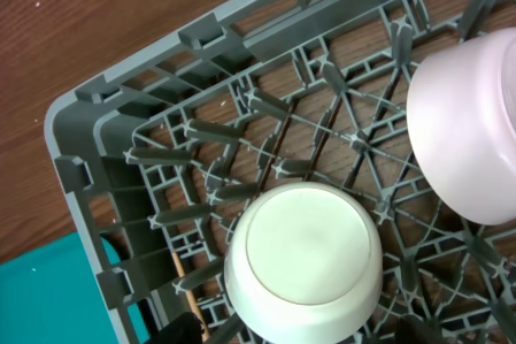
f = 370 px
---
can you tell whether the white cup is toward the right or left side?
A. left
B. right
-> B. right
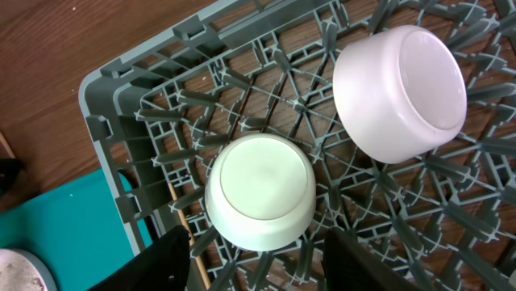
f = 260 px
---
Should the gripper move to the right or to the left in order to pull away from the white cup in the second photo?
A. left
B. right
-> A. left
